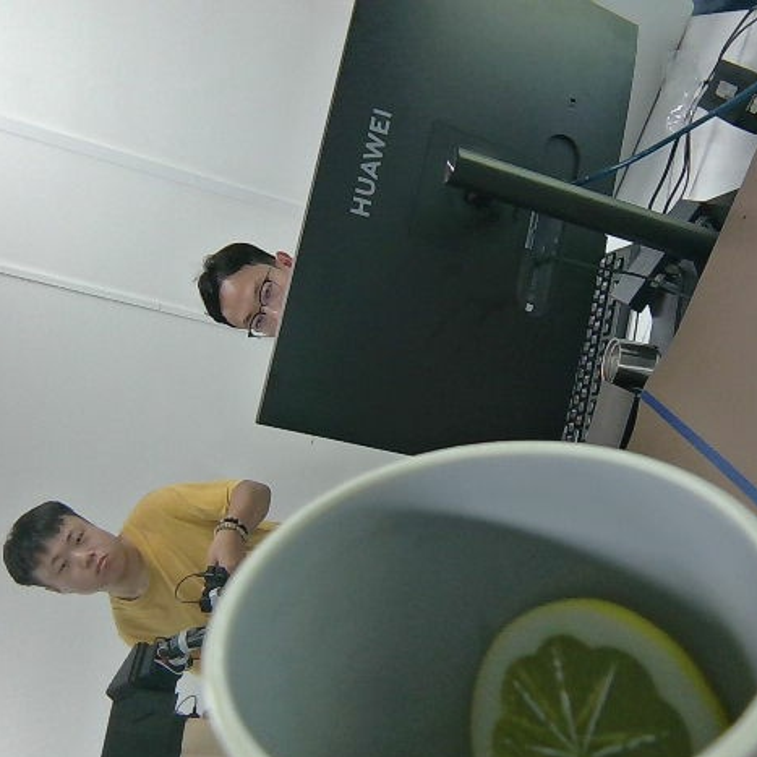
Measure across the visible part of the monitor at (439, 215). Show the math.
Actual span ≈ 32.0 cm
Opposite edges: (311, 185), (601, 254)
Span in the image = √((601 - 311)² + (254 - 185)²) = 298 px
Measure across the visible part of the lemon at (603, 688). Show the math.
Actual span ≈ 4.5 cm
Opposite edges: (474, 688), (712, 688)
Span in the image = 712 - 474 = 238 px
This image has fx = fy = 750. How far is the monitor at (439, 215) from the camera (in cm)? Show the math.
Distance = focal length × actual span / span in the image = 750 × 32.0 / 298 = 80.5 cm
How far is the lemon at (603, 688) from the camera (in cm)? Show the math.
Distance = focal length × actual span / span in the image = 750 × 4.5 / 238 = 14.2 cm
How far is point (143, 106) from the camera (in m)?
2.23
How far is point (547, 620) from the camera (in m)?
0.15
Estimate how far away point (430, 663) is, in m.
0.15
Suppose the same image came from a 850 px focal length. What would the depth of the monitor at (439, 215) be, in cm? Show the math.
Distance = focal length × actual span / span in the image = 850 × 32.0 / 298 = 91.3 cm
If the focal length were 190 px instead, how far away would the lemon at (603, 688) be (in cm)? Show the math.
Distance = focal length × actual span / span in the image = 190 × 4.5 / 238 = 3.6 cm
